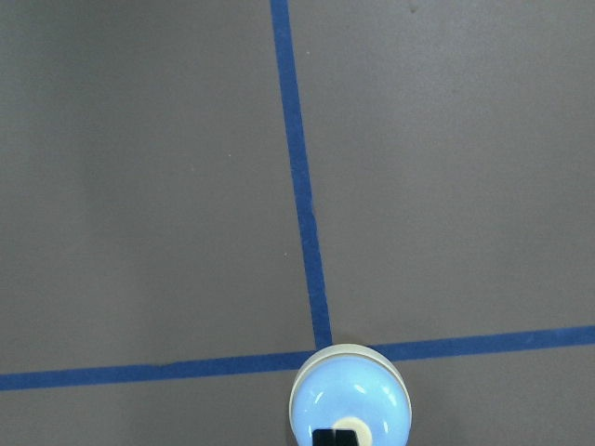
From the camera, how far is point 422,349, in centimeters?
about 23.5 centimeters
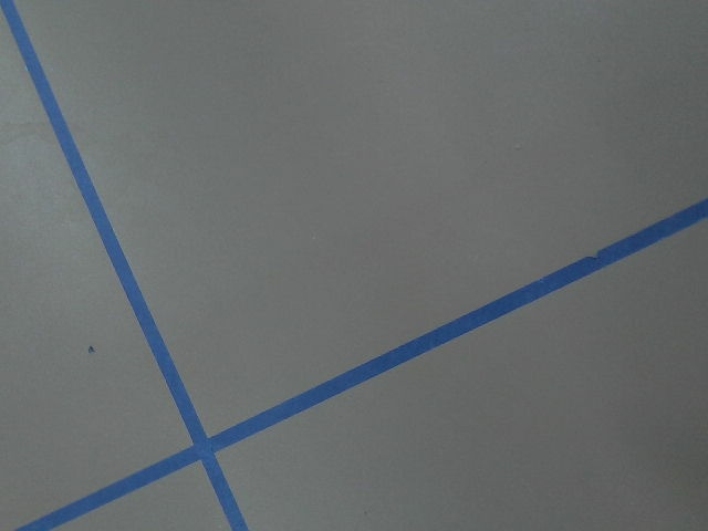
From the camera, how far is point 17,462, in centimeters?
about 34.9 centimeters
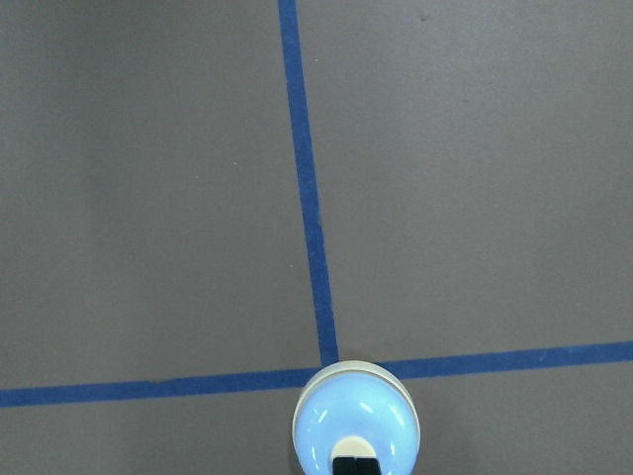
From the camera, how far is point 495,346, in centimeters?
about 23.8 centimeters
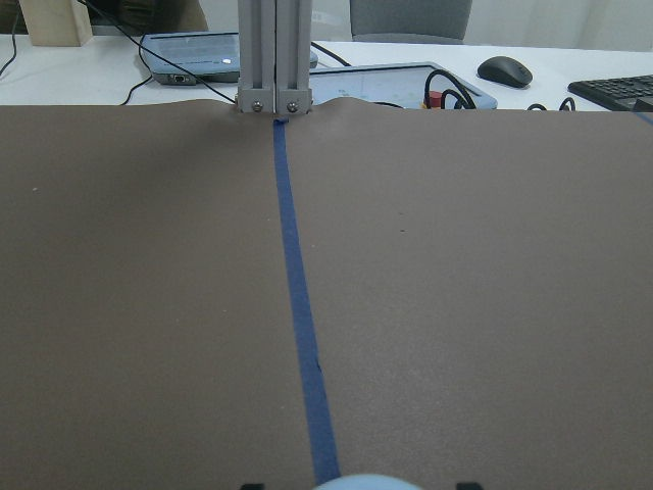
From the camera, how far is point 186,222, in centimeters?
about 30.5 centimeters
